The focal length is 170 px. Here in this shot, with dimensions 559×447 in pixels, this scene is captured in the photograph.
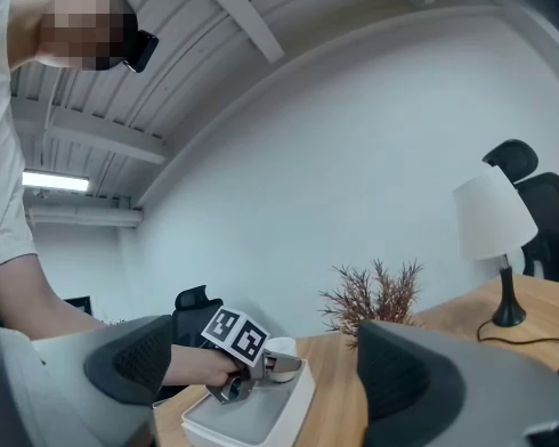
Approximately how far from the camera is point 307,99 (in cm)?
119.5

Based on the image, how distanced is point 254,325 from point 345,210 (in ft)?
3.175

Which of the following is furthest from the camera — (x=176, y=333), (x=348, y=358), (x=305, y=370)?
(x=176, y=333)

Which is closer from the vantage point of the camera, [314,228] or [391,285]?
[391,285]

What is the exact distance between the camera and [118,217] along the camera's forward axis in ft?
6.582

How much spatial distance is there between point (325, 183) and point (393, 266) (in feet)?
2.170

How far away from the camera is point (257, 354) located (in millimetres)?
220

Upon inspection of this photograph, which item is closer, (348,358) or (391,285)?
(391,285)

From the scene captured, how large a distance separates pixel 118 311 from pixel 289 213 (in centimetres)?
321.8

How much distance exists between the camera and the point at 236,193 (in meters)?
1.429

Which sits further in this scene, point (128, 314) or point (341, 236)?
point (128, 314)

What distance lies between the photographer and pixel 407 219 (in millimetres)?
900

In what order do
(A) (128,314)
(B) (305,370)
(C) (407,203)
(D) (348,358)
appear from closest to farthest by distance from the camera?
(B) (305,370) → (D) (348,358) → (C) (407,203) → (A) (128,314)

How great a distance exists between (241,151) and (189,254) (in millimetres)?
1185

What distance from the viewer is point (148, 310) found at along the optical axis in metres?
2.139

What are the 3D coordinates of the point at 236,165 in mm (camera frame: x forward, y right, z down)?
(1444, -366, -508)

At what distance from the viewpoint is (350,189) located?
1.053m

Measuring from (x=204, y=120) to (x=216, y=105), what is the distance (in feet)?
0.612

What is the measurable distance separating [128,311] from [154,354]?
3.553m

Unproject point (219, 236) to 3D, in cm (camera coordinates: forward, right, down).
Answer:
(149.2, -54.1, 11.6)

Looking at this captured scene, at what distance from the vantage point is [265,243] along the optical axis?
1.290 meters

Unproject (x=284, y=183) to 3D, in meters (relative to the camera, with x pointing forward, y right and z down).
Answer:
(1.247, 0.039, -0.295)

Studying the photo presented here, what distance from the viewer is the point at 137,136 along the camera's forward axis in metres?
1.463
